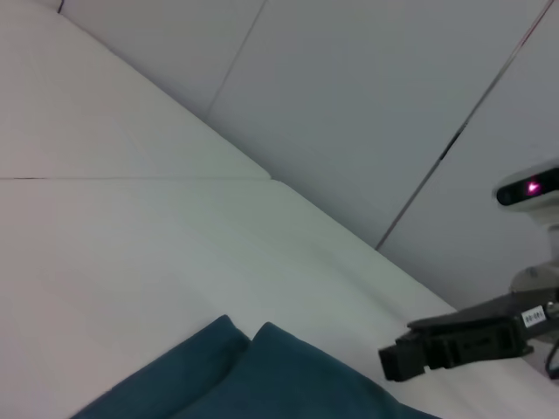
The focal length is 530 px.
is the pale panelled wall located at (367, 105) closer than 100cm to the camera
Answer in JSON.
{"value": true}
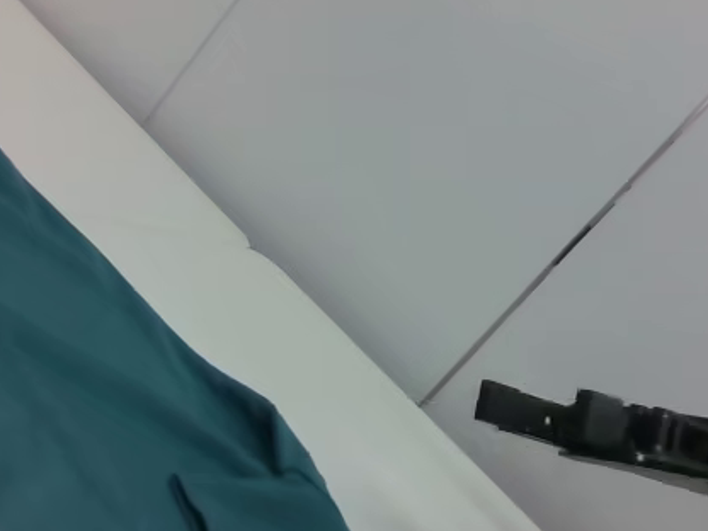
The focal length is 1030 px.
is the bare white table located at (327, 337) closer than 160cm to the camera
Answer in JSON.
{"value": true}
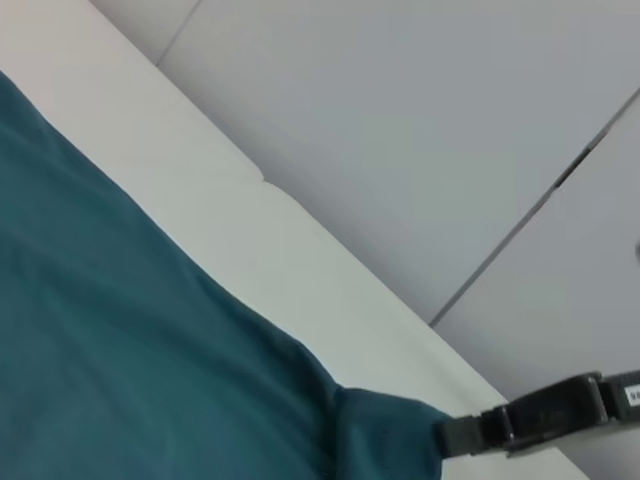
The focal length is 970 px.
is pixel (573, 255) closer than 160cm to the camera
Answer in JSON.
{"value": true}
